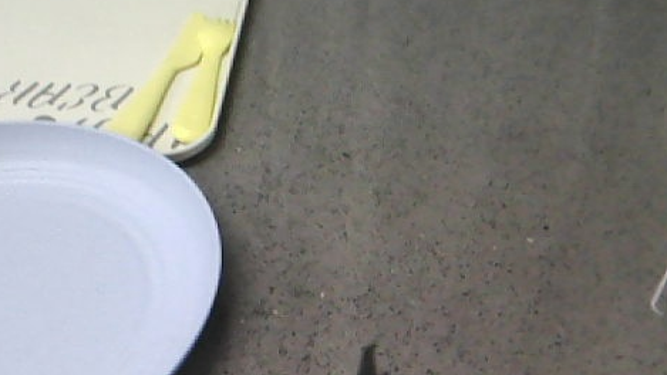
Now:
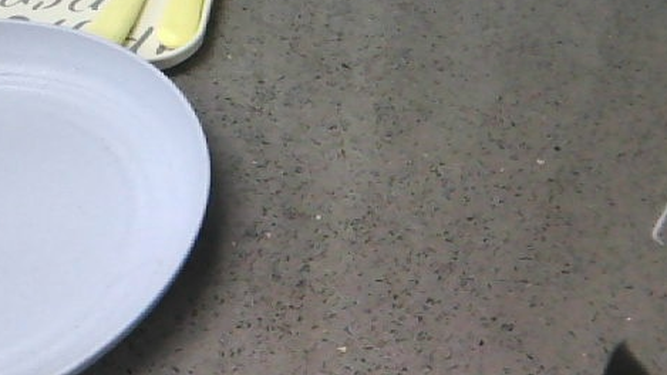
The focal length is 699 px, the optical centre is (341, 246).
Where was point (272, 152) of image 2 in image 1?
[278, 235]
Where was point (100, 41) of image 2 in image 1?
[120, 139]
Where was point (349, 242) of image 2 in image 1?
[351, 317]
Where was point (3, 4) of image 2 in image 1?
[30, 106]
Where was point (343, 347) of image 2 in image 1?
out of view
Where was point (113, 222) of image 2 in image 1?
[129, 302]
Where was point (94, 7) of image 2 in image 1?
[114, 107]
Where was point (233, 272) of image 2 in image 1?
[242, 347]
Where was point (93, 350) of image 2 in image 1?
out of view
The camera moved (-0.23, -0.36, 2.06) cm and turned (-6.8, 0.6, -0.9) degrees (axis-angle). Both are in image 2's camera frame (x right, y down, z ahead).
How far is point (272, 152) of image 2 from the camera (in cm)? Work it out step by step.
Same point in image 1: (278, 235)
Lens distortion: small
Corrected for the turn = (278, 235) rotated by (6.8, -0.6, 0.9) degrees = (271, 150)
Parallax in y = 150 - 152 = -2 px, too small to triangulate
Estimated depth: about 35.4 cm
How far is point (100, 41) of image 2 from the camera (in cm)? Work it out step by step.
Same point in image 1: (120, 139)
Lens distortion: small
Corrected for the turn = (120, 139) rotated by (6.8, -0.6, 0.9) degrees = (108, 48)
Parallax in x = 108 - 100 = 8 px, too small to triangulate
Estimated depth: about 34.8 cm
